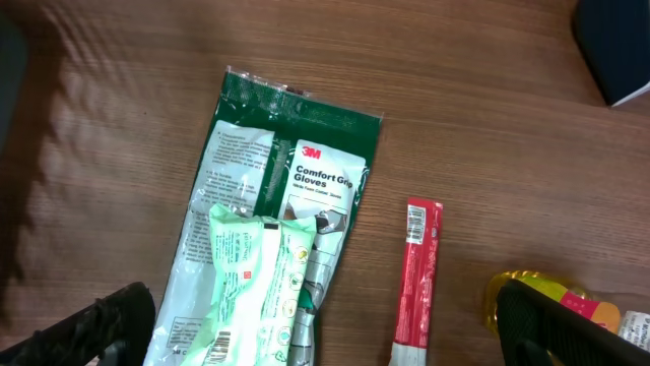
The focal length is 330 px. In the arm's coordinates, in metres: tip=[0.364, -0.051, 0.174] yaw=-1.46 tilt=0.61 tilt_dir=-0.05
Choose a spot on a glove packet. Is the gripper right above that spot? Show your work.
Glove packet: pixel (279, 203)
Going straight down, the gripper lands at: (302, 258)
Gap right in the image ~ -0.019 m
Gap up in the image ~ 0.041 m
Image right, in the arm's axes = (cos(yaw), sin(yaw)) = (cos(-1.46), sin(-1.46)) = (0.111, -0.994)
Image up, in the arm's axes = (-sin(yaw), cos(yaw)) = (0.994, 0.111)
Move = gap right * image right + gap up * image up = -0.019 * (0.111, -0.994) + 0.041 * (0.994, 0.111) = (0.039, 0.023) m
New position = tip + move = (0.364, -0.051) + (0.039, 0.023) = (0.403, -0.028) m
Length of the move = sqrt(0.039**2 + 0.023**2) = 0.045 m
Lined up (within 0.02 m)? 0.045 >= 0.02, so no
